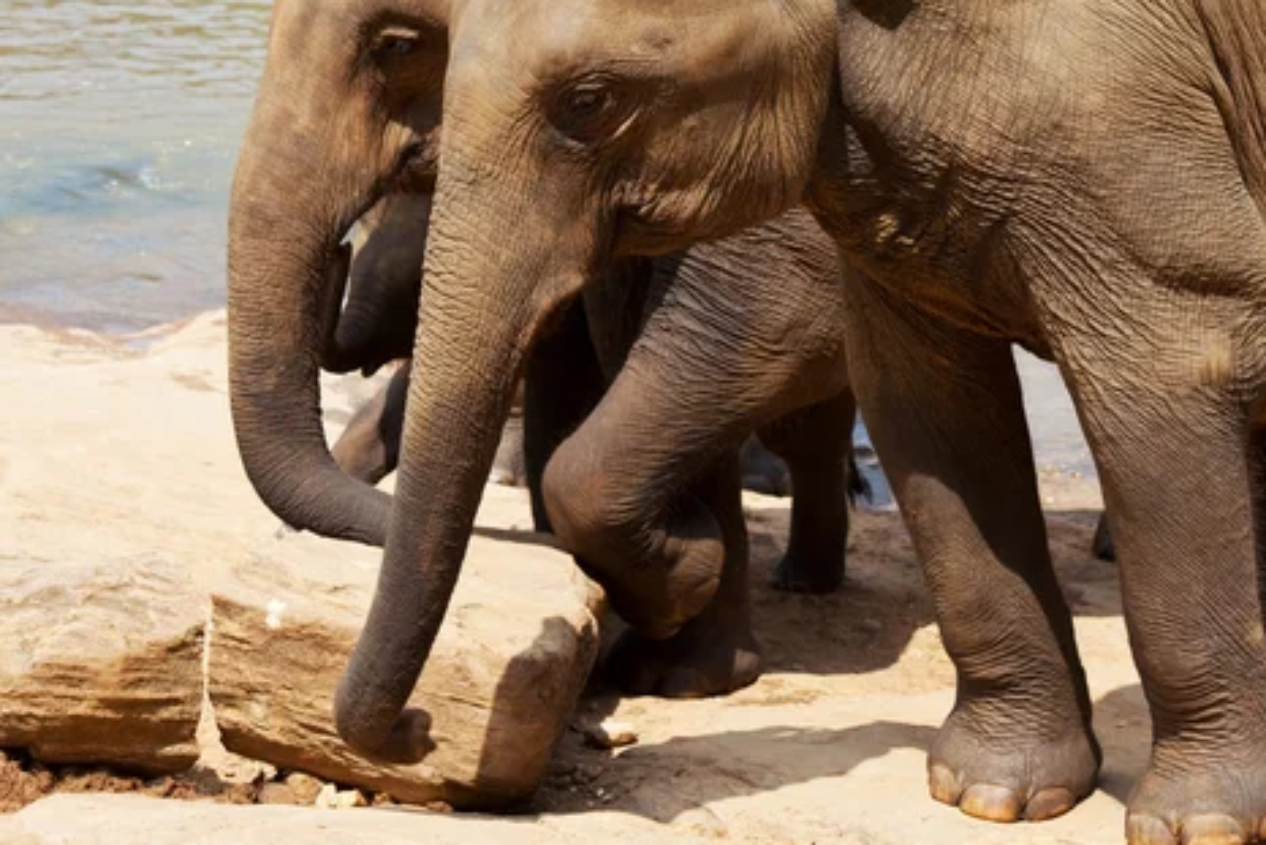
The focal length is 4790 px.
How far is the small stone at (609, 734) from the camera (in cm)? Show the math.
Endpoints: (582, 734), (639, 735)
Real span ≈ 9.0 cm
Apparent span = √((639 - 582)² + (735 - 734)²) = 57 px
Depth = focal length · real span / apparent span = 4790 · 9.0 / 57 = 756.3 cm
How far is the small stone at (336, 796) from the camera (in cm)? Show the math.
Endpoints: (314, 799), (367, 800)
Real span ≈ 7.6 cm
Apparent span = √((367 - 314)² + (800 - 799)²) = 53 px
Depth = focal length · real span / apparent span = 4790 · 7.6 / 53 = 686.9 cm
